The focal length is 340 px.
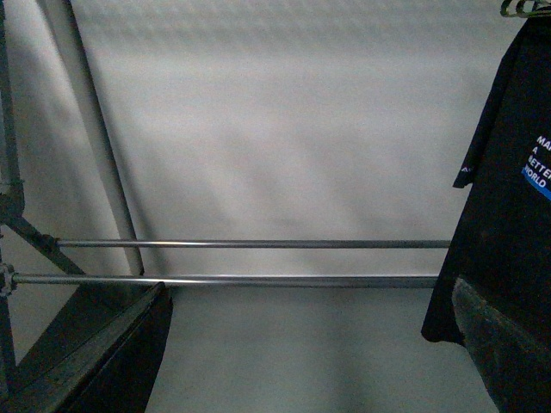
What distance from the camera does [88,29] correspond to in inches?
44.98

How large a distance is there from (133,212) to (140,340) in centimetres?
154.3

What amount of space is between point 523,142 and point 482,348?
68.8 centimetres

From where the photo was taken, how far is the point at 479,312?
0.086 metres

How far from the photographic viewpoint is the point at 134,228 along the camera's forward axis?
154.2 centimetres

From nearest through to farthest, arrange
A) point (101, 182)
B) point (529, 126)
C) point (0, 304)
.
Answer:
1. point (529, 126)
2. point (0, 304)
3. point (101, 182)

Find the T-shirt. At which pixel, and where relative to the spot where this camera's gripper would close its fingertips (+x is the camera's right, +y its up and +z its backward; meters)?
[508, 216], offset (0.460, 0.011, -0.582)

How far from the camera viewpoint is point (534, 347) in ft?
0.231

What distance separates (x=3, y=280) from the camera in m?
0.907

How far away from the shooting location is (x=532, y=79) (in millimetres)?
593

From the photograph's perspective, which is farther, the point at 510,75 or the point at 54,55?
the point at 54,55

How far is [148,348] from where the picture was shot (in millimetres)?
84

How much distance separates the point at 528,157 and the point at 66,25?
4.414 feet

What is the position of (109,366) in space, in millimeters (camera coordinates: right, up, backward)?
(-35, -33, -72)

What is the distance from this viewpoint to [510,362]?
77mm

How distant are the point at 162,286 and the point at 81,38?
1.381 meters

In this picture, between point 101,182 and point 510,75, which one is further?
point 101,182

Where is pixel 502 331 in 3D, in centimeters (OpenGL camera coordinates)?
(5.2, -2.8, -7.8)
